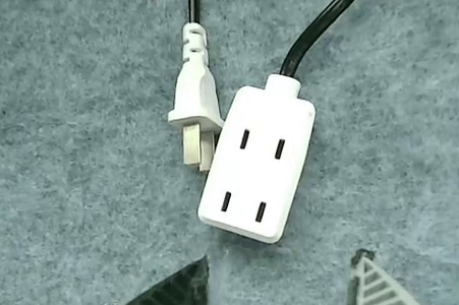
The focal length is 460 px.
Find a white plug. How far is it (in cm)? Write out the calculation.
Location: (256, 168)
Endpoints: (237, 233), (283, 77)
Apparent span = sqrt((283 - 237)^2 + (233 - 77)^2) = 163 px
Physical span ≈ 5.6 cm
Depth = focal length * physical span / apparent span = 460 * 5.6 / 163 = 15.8 cm
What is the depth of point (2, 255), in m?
0.19
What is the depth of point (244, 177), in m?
0.15
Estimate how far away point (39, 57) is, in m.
0.19
